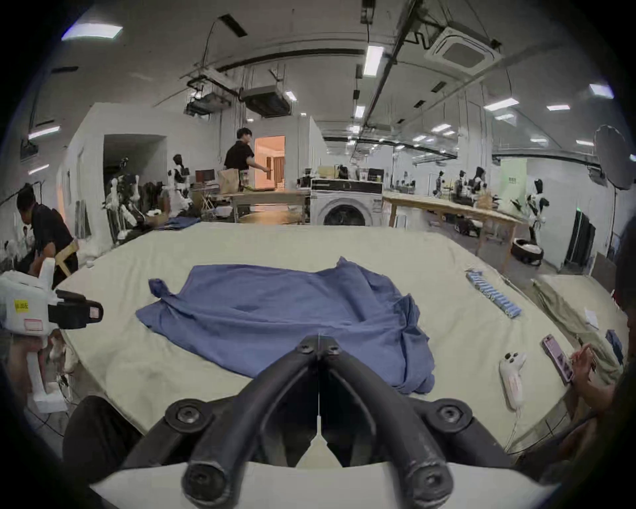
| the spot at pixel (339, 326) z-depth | 1 foot |
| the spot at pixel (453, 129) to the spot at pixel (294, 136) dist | 19 feet |
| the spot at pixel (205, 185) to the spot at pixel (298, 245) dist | 17 feet |
